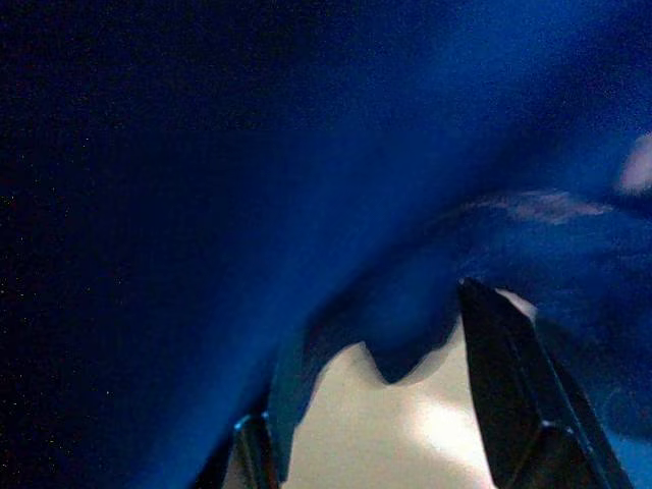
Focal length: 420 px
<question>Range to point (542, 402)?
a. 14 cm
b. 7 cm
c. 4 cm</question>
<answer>b</answer>
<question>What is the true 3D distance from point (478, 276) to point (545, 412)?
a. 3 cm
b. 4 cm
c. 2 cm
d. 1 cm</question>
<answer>b</answer>
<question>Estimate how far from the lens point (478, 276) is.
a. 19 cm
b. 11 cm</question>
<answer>b</answer>
